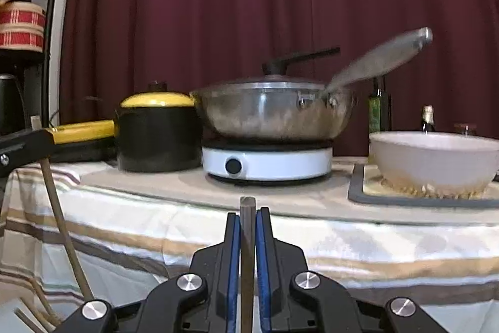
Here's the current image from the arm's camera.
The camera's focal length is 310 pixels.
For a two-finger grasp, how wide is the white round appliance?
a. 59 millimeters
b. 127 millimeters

a

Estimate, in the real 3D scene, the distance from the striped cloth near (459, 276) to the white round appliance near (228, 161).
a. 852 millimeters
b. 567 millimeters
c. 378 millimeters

c

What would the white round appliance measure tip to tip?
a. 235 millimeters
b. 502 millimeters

a

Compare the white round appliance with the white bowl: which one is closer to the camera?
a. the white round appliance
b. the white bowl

b

